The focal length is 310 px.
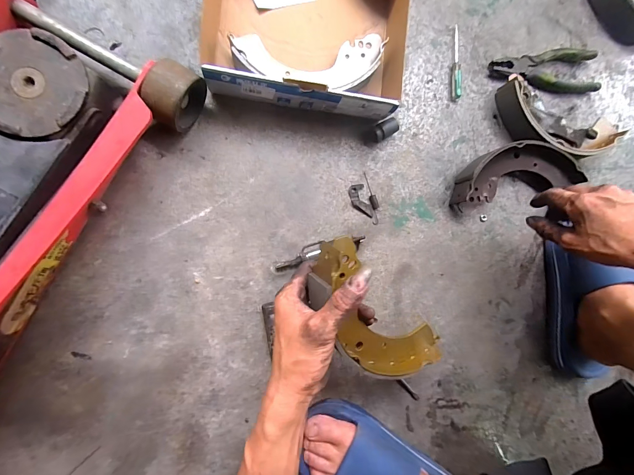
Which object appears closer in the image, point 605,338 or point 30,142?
point 30,142

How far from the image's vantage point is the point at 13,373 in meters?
0.368

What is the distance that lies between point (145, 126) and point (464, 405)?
576mm

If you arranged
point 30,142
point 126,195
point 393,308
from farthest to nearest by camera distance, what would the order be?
point 393,308
point 126,195
point 30,142

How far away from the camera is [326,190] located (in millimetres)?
440

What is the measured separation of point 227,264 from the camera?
41.8 centimetres

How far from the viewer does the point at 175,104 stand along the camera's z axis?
0.345 metres

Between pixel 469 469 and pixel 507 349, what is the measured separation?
0.621 ft

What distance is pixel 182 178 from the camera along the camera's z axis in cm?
40.7

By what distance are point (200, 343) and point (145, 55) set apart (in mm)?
384

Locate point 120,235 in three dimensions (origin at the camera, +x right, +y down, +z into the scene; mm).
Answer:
(-251, -2, 394)

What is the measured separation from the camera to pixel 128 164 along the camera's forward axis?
15.57 inches

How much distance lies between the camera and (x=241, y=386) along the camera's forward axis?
421 mm

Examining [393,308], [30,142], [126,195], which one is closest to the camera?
[30,142]

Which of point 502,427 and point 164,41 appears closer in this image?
point 164,41

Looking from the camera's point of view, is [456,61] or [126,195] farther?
[456,61]

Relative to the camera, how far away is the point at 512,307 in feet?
1.608

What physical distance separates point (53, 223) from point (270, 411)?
10.98 inches

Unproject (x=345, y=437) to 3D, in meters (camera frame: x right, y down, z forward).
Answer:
(0.038, 0.261, 0.403)

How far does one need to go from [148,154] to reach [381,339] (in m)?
0.370

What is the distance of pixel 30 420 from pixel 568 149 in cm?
81.7

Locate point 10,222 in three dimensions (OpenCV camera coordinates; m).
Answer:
(-0.300, -0.014, 0.302)

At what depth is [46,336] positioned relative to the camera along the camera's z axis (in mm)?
377
